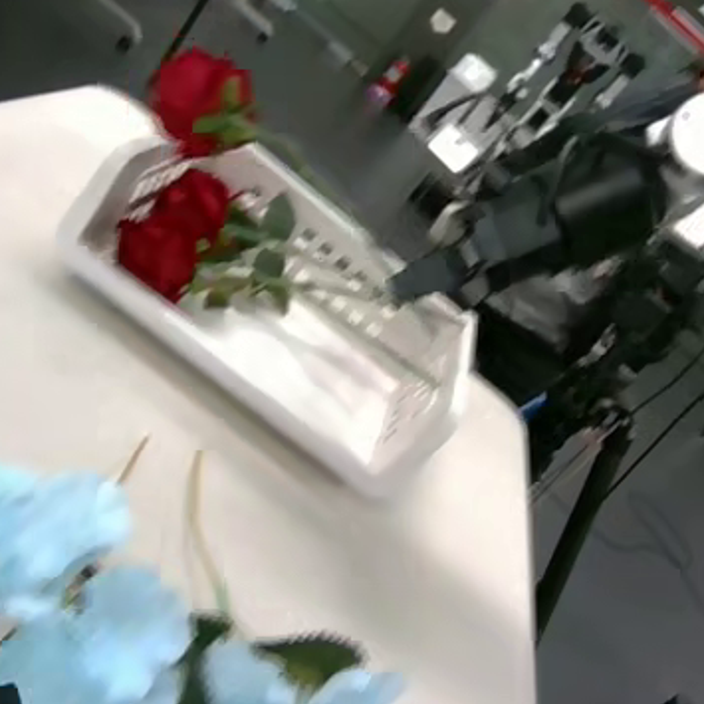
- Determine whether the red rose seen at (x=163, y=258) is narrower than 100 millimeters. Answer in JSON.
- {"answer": true}
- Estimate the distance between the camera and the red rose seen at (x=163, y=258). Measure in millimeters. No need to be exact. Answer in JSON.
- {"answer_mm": 646}
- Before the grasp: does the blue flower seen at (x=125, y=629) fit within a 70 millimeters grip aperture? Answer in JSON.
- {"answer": true}
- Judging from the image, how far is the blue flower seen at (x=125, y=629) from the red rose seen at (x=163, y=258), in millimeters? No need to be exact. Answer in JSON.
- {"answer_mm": 362}
